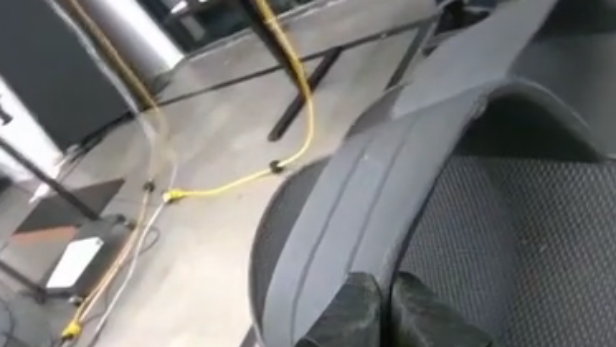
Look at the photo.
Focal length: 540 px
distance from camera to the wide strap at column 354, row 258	12.0cm
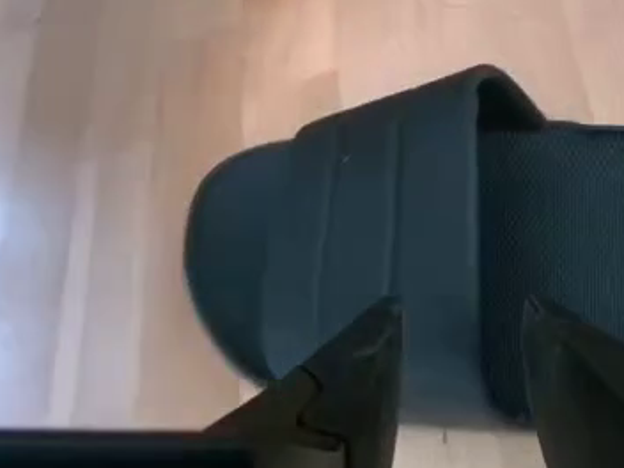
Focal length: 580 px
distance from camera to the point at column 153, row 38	30.9cm
